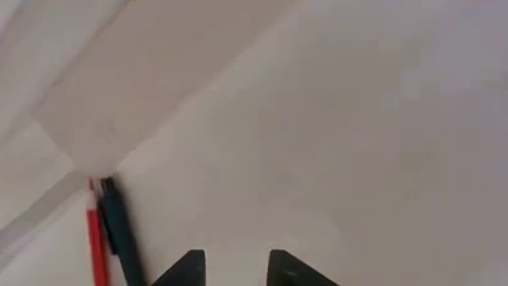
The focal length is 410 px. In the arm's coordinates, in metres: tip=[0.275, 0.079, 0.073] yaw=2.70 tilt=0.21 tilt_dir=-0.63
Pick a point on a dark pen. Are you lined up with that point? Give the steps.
Dark pen: pixel (119, 229)
Spot straight below the gripper: (260, 187)
Gap right in the picture ≈ -0.070 m
Gap up in the picture ≈ -0.025 m
Picture right, in the arm's axes = (cos(yaw), sin(yaw)) = (cos(2.70), sin(2.70)) = (-0.904, 0.427)
Picture up, in the arm's axes = (-sin(yaw), cos(yaw)) = (-0.427, -0.904)
Move = gap right * picture right + gap up * picture up = -0.070 * (-0.904, 0.427) + (-0.025) * (-0.427, -0.904) = (0.074, -0.007) m
New position = tip + move = (0.275, 0.079) + (0.074, -0.007) = (0.349, 0.072) m
Length of the move = sqrt(0.074^2 + (-0.007)^2) = 0.074 m
Lined up (within 0.02 m)? 0.074 >= 0.02, so no
